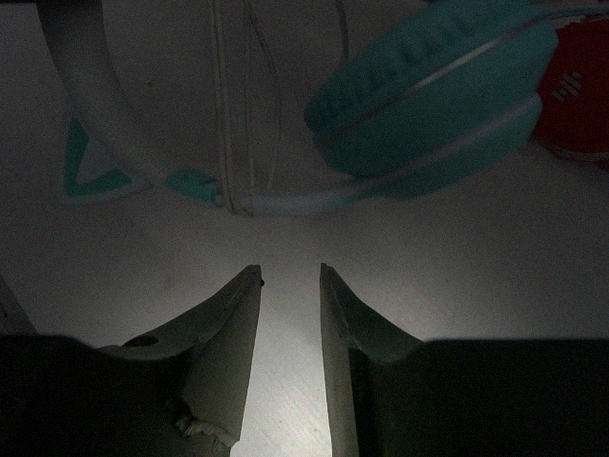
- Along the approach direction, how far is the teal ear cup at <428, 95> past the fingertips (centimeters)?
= 1.8
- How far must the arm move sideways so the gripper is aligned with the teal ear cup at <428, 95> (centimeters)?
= 4.2 to the right
